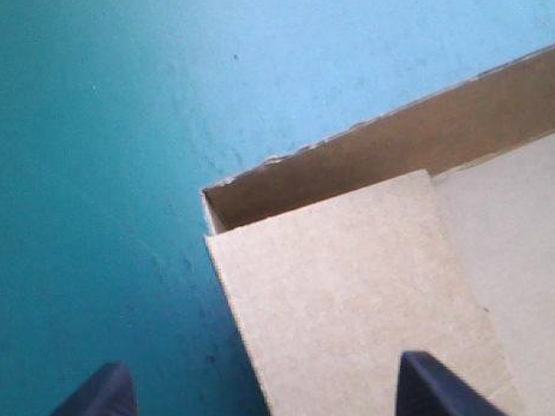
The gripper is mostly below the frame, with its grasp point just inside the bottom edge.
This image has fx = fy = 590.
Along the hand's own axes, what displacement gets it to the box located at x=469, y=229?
right by 4.3 inches / down by 1.2 inches / forward by 7.5 inches

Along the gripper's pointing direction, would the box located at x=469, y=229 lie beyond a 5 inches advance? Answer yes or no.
yes

